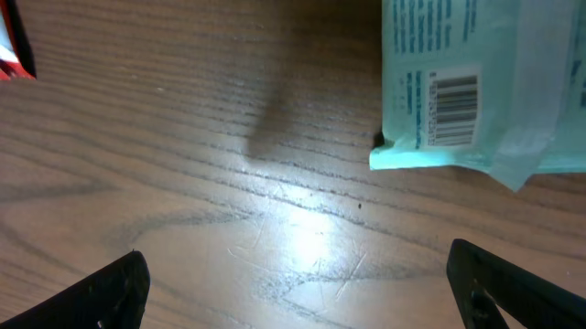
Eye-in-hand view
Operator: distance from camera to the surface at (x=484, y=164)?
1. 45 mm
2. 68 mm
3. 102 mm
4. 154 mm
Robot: 3
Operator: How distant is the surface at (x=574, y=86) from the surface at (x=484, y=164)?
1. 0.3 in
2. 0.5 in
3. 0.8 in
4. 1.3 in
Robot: 4
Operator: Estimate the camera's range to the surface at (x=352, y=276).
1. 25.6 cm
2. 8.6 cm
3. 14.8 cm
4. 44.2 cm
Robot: 3
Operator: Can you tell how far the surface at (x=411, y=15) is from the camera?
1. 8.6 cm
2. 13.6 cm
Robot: 1
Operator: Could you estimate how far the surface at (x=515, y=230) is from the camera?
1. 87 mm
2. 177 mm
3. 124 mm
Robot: 3
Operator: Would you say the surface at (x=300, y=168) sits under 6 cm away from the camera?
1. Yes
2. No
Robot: 2
